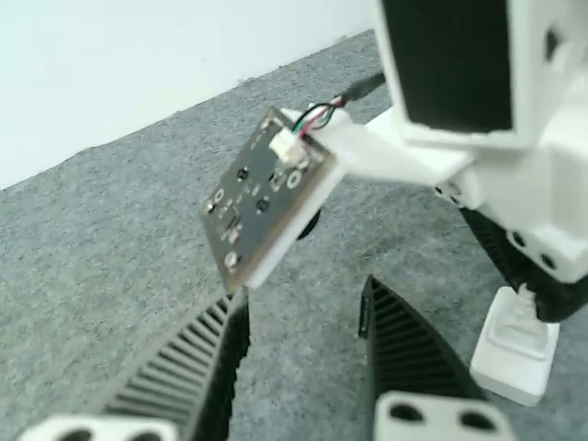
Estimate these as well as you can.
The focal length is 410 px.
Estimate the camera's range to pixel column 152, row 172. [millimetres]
388 mm
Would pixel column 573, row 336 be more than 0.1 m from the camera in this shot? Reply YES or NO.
YES
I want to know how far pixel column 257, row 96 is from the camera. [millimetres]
433 mm
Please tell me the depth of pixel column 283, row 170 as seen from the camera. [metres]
0.100 m
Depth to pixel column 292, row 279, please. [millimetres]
268 mm
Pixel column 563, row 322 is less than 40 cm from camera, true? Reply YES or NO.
YES
